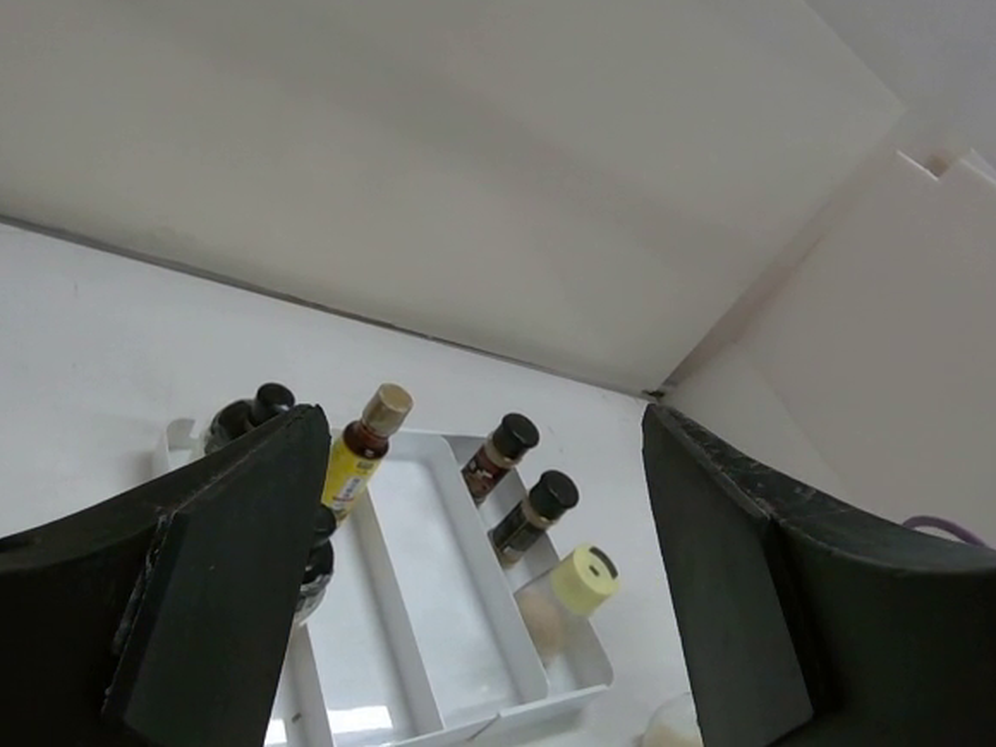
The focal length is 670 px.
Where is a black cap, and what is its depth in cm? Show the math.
Location: (552, 497)
Opposite edges: (537, 513), (569, 480)
Size in the image = sqrt((569 - 537)^2 + (513 - 480)^2) = 46 px
Physical size: about 4.1 cm
Depth = focal length * physical size / size in the image = 670 * 4.1 / 46 = 59.7 cm
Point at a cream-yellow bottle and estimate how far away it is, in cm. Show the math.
Location: (358, 454)
Opposite edges: (340, 436), (379, 461)
Size in the image = sqrt((379 - 340)^2 + (461 - 436)^2) = 46 px
Physical size: about 3.4 cm
Depth = focal length * physical size / size in the image = 670 * 3.4 / 46 = 49.5 cm
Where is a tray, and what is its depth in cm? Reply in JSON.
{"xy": [414, 653], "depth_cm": 49.6}
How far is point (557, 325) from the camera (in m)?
0.961
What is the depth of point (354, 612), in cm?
51.2
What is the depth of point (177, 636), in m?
0.082
